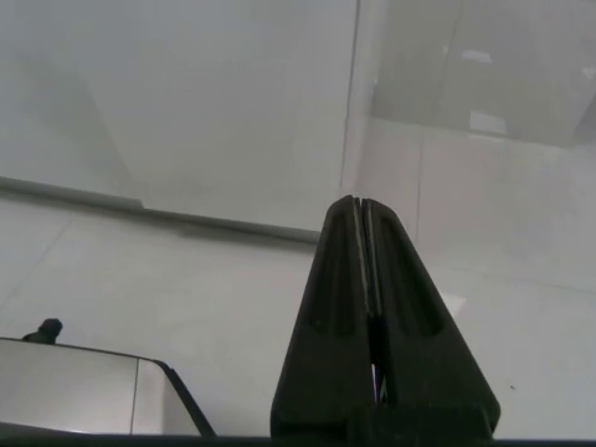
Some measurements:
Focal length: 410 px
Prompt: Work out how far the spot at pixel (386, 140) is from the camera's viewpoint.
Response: approximately 113.9 cm

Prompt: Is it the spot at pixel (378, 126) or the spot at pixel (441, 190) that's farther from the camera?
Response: the spot at pixel (378, 126)

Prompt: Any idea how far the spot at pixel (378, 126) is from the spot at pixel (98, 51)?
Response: approximately 78.4 cm

